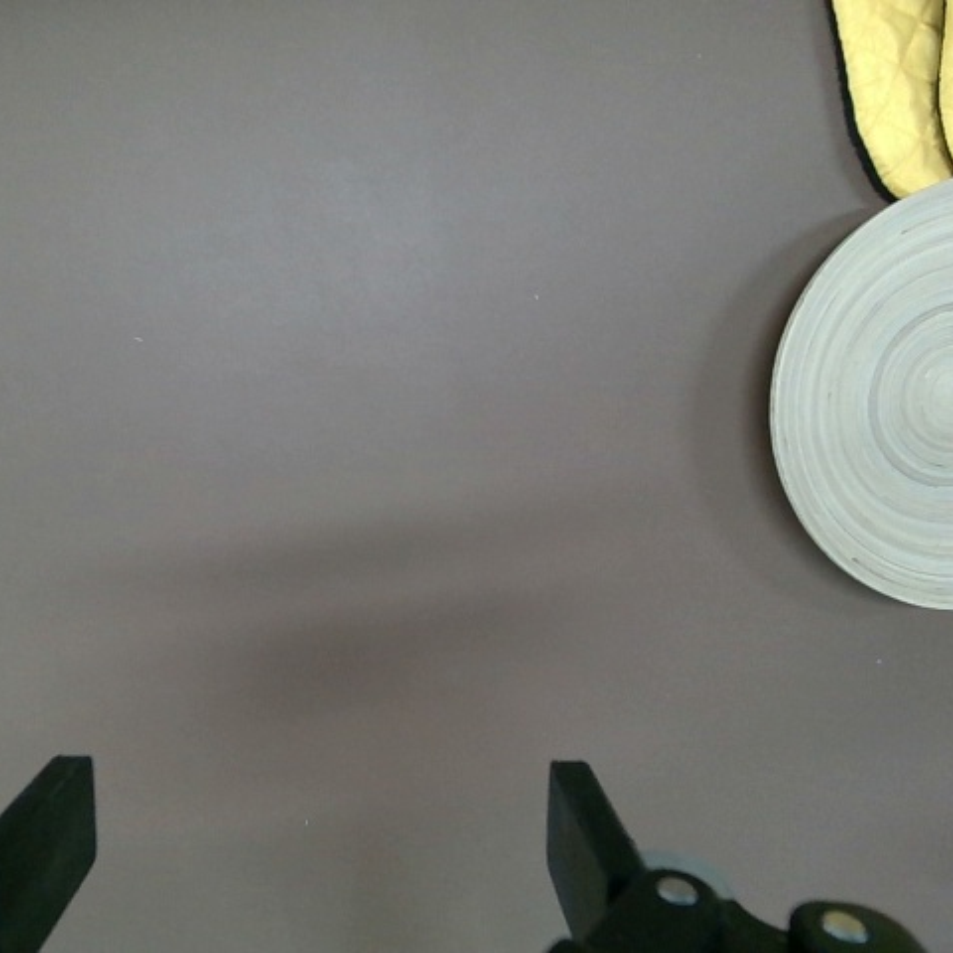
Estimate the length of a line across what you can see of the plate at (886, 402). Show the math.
Actual size ~ 26.6 cm
Edges: (886, 209), (886, 594)
Size in the image = 594 - 209 = 385 px
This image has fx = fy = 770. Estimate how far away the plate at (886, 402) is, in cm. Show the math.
Distance = focal length * actual size / size in the image = 770 * 26.6 / 385 = 53.2 cm
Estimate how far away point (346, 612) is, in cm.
56.9
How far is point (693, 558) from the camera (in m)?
0.570
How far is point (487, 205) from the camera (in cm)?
52.8
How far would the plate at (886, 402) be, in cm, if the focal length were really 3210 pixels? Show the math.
Distance = focal length * actual size / size in the image = 3210 * 26.6 / 385 = 221.8 cm
